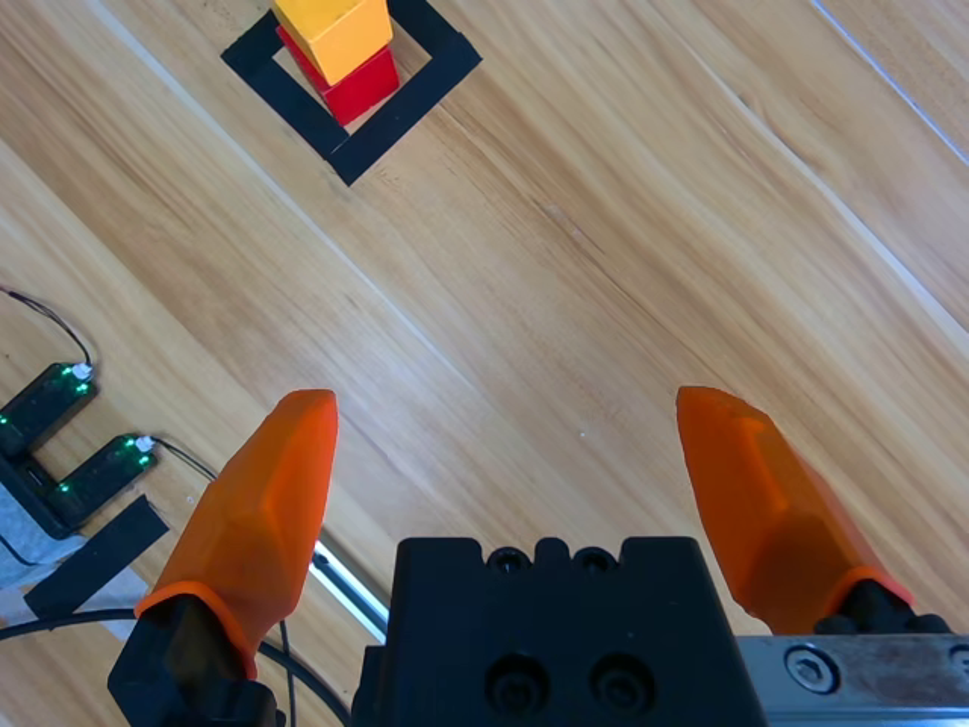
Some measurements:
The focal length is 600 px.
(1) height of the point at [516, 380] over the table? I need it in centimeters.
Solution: About 0.0 centimetres.
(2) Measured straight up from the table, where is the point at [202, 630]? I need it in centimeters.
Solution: About 24.2 centimetres.
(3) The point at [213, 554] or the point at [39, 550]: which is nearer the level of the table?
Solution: The point at [39, 550].
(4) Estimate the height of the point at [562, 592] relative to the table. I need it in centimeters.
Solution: About 25.1 centimetres.
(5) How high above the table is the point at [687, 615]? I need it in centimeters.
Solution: About 25.4 centimetres.
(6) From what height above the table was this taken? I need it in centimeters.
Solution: About 32.8 centimetres.
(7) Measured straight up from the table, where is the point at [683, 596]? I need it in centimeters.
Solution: About 25.1 centimetres.
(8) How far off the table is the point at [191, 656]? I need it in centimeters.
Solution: About 24.6 centimetres.
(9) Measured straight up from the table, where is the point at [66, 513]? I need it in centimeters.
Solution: About 1.6 centimetres.
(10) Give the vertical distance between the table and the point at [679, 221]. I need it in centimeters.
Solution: About 0.0 centimetres.
